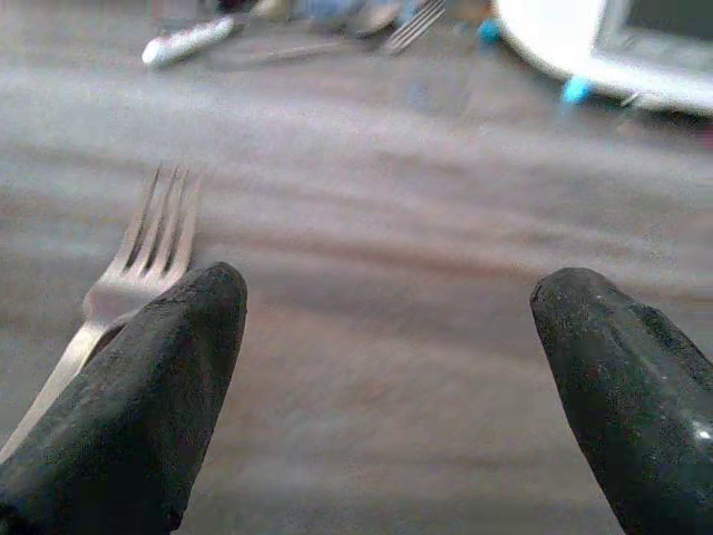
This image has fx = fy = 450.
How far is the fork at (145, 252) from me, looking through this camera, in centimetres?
13.1 centimetres
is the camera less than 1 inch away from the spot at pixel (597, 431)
No
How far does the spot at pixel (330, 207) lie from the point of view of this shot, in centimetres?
15.5 centimetres
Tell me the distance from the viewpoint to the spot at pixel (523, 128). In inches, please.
8.5 inches
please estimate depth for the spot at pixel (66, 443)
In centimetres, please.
5.2 centimetres
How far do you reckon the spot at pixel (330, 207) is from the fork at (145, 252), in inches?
2.4 inches
